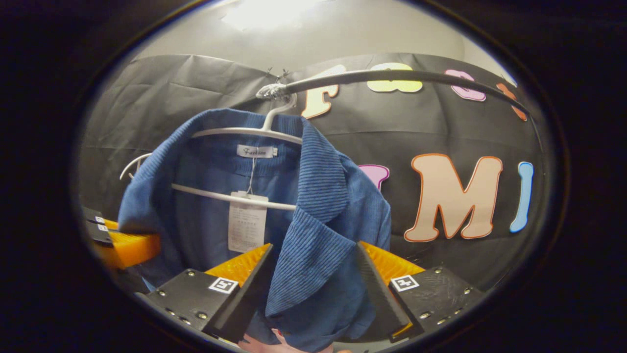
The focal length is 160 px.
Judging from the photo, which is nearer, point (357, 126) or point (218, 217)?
point (218, 217)

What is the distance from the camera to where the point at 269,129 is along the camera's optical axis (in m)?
0.17

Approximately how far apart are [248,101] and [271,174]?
0.15 metres

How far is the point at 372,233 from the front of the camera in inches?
7.73

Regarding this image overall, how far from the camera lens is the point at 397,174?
43.6cm

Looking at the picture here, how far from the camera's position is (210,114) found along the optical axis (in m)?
0.13

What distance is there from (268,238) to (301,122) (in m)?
0.16

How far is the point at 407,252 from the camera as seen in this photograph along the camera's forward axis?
375mm

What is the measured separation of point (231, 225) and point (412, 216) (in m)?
0.46

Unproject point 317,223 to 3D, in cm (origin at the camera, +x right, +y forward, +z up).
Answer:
(0.2, 14.4, -4.7)

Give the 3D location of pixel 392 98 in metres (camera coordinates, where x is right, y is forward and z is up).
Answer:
(0.298, 0.478, 0.360)

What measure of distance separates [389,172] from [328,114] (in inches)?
14.77

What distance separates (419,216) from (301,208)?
1.336 feet

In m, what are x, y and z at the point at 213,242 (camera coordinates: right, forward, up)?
(-0.118, 0.139, -0.081)

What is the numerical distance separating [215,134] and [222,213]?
0.10 meters

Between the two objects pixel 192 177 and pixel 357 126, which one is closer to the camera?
pixel 192 177

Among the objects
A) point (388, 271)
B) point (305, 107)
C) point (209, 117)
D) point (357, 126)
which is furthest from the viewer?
point (305, 107)

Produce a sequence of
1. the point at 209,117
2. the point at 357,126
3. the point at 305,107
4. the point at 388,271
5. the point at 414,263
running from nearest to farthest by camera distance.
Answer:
the point at 388,271, the point at 209,117, the point at 414,263, the point at 357,126, the point at 305,107

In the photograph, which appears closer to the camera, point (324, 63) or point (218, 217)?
point (218, 217)

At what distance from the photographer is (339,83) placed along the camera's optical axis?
0.506 feet

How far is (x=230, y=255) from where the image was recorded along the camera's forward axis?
14.5 centimetres

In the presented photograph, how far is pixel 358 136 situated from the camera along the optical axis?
0.52m

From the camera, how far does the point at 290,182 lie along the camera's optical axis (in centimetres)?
18.4
